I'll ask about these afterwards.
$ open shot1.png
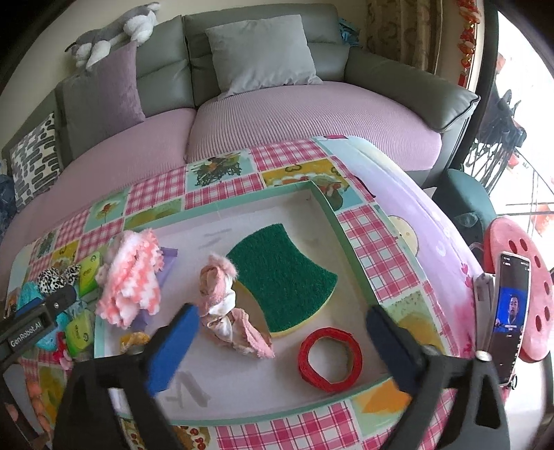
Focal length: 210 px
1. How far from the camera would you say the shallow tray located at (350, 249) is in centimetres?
19.9 cm
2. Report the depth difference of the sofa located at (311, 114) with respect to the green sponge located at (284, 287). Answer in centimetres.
28.4 cm
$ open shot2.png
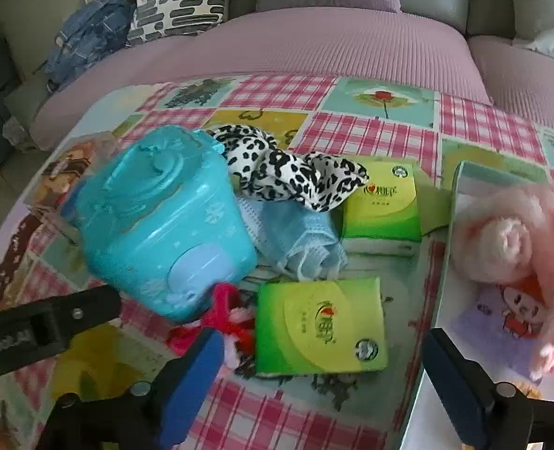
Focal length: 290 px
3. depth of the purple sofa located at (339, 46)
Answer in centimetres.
40.3 cm
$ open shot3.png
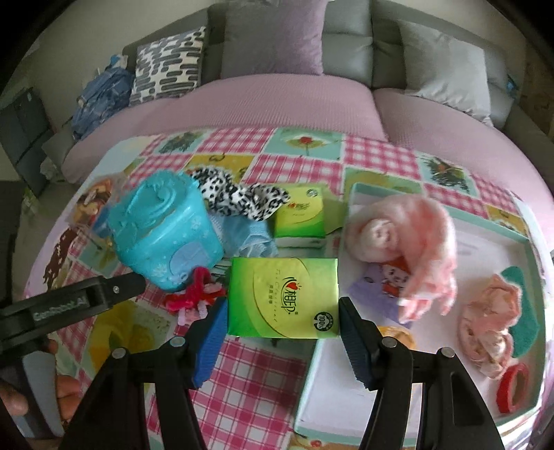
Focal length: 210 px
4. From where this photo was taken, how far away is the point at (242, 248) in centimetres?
18.9 cm
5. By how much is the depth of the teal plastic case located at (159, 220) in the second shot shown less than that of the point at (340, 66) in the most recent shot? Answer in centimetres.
48.7 cm
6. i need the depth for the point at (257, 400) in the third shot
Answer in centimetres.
13.3 cm
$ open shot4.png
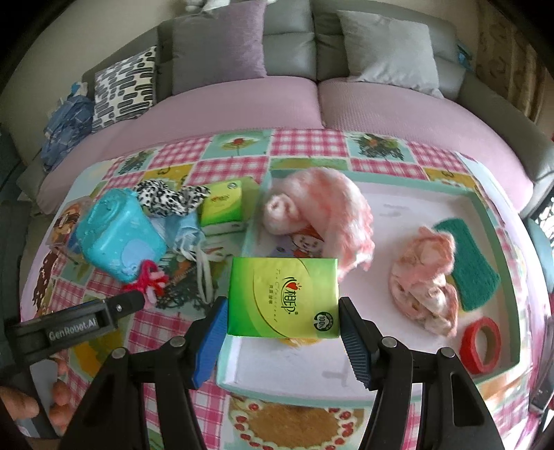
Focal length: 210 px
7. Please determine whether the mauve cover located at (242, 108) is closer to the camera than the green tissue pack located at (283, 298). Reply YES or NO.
NO
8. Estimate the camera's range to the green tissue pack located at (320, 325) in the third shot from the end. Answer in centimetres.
12.7 cm
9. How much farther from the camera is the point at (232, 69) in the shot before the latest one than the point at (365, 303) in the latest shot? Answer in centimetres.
43.9 cm
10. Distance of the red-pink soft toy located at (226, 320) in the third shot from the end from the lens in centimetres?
14.3 cm
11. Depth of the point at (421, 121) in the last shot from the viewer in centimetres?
37.4 cm
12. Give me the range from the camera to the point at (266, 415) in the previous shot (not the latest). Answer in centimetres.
12.6 cm
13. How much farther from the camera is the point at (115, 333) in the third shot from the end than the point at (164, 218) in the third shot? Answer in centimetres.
4.6 cm
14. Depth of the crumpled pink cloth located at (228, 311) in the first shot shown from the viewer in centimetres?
15.8 cm
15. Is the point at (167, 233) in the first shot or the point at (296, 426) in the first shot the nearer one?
the point at (296, 426) in the first shot
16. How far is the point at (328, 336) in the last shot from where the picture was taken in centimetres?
10.3 cm
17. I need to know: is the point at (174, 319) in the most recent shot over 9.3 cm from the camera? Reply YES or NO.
YES
